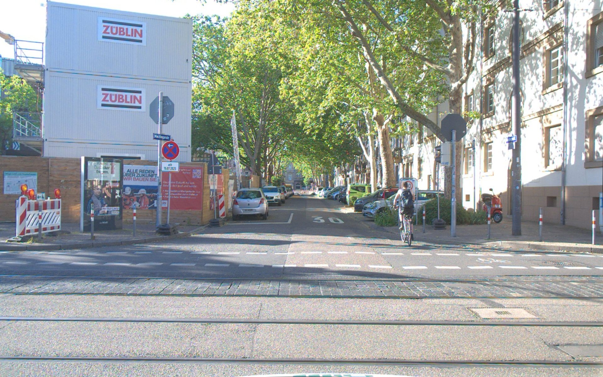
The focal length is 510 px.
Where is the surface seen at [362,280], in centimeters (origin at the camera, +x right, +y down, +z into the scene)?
(101, 161, 906)

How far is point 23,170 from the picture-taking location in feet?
65.5

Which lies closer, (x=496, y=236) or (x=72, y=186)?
(x=496, y=236)

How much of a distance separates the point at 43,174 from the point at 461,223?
16.7 m

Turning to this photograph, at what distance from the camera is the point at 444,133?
1722 cm

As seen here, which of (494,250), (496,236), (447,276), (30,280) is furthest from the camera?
(496,236)

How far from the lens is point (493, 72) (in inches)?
1097

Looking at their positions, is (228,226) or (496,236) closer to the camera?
(496,236)

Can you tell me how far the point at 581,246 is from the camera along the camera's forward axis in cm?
1408

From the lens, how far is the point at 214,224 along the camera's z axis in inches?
828

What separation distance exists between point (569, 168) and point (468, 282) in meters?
13.6

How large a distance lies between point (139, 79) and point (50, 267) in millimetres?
14045

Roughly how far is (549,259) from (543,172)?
37.4 ft

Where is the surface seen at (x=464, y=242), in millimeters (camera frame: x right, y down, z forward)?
(4910, 1688, 15736)

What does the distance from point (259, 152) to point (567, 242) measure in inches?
2173

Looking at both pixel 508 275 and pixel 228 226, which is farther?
pixel 228 226

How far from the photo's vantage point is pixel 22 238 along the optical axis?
1404 cm

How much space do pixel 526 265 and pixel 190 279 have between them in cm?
705

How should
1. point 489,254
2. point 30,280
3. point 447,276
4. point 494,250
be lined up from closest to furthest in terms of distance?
point 30,280
point 447,276
point 489,254
point 494,250

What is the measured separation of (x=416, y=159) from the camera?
4612 cm

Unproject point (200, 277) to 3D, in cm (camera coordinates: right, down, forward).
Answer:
(-193, 159, 919)

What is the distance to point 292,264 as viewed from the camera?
10889mm

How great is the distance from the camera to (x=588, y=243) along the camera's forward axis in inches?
572
